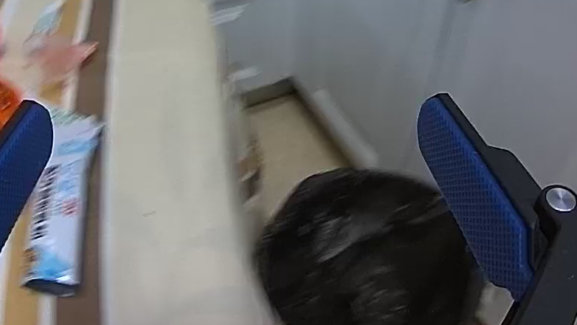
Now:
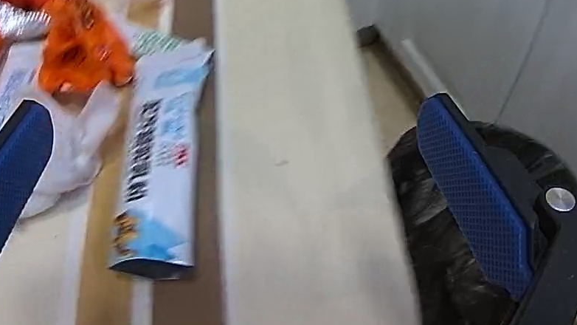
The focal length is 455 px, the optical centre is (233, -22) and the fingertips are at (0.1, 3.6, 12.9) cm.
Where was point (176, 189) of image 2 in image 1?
[67, 231]
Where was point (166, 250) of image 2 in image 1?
[58, 274]
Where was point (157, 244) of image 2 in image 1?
[52, 270]
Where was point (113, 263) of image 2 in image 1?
[23, 282]
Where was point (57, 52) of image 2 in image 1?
out of view
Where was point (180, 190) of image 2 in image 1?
[70, 232]
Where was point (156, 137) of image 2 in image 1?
[54, 194]
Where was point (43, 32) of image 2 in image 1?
out of view
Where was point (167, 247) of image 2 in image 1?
[59, 272]
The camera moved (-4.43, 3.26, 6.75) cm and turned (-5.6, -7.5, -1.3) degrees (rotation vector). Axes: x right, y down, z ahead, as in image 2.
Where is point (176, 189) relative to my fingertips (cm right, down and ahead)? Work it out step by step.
Same point in image 1: (67, 231)
Lens distortion: too large to triangulate
Depth ≈ 17.3 cm
Right of the camera ≈ -2.4 cm
Down from the camera ≈ 8.7 cm
From the fingertips = (right, down, depth) - fingertips = (-2.4, 8.7, 17.3) - (0.1, 3.6, 12.9) = (-2.5, 5.1, 4.4) cm
Would closing now pinch that exact spot? no
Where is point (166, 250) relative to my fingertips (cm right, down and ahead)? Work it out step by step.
Same point in image 1: (58, 274)
Lens distortion: too large to triangulate
Depth ≈ 14.8 cm
Right of the camera ≈ -2.5 cm
Down from the camera ≈ 10.2 cm
From the fingertips = (right, down, depth) - fingertips = (-2.5, 10.2, 14.8) - (0.1, 3.6, 12.9) = (-2.6, 6.6, 1.9) cm
Would closing now pinch that exact spot? no
